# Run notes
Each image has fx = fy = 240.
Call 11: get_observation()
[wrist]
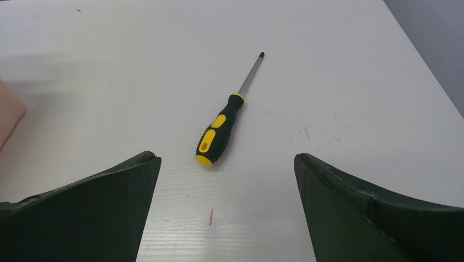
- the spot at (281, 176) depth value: 256 millimeters
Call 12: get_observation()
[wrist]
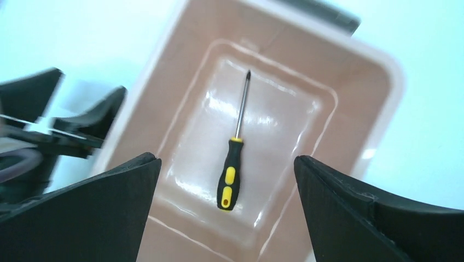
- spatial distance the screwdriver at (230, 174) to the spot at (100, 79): 250 millimeters
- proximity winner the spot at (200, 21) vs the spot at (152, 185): the spot at (152, 185)
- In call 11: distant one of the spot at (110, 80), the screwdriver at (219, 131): the spot at (110, 80)
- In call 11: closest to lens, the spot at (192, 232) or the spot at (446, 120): the spot at (192, 232)
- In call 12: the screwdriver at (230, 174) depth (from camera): 323 millimeters
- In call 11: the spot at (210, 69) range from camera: 352 millimeters
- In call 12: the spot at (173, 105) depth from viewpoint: 309 millimeters
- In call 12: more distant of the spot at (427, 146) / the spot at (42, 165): the spot at (427, 146)
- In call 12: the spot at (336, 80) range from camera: 288 millimeters
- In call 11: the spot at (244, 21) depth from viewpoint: 405 millimeters
